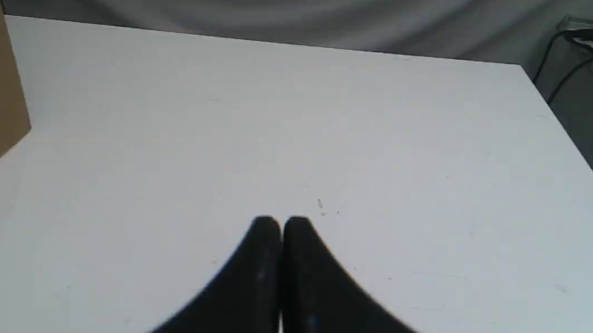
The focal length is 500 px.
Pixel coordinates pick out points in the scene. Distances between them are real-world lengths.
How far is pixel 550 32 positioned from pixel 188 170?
2.130 feet

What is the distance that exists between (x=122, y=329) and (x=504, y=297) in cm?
25.6

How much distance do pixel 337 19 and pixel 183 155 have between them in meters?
0.420

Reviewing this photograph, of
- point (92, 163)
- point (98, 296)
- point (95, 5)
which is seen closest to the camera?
point (98, 296)

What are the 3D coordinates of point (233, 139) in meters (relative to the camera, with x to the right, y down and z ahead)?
(-0.061, -0.026, 0.478)

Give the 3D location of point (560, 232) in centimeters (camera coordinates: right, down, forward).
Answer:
(21.8, 5.5, 42.9)

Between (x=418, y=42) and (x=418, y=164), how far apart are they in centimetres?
37.0

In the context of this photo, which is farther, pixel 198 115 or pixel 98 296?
pixel 198 115

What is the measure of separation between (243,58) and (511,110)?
33.4cm

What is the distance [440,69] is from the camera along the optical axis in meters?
0.689

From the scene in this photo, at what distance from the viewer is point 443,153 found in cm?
50.8

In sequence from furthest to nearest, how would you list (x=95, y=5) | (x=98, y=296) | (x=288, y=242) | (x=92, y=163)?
(x=95, y=5)
(x=92, y=163)
(x=98, y=296)
(x=288, y=242)

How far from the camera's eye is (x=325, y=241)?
38.1 cm

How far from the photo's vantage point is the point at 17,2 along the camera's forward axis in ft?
2.399

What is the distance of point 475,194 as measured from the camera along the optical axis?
1.503 ft

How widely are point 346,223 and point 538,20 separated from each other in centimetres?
57.4

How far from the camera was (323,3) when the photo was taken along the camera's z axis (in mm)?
750

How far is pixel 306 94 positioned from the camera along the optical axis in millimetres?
575

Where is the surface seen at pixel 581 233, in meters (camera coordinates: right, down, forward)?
(0.238, 0.056, 0.433)

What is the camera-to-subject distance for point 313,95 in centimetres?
57.8

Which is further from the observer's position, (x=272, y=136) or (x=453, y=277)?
(x=272, y=136)

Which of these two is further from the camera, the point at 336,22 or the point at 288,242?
the point at 336,22

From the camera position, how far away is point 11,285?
31.1 centimetres
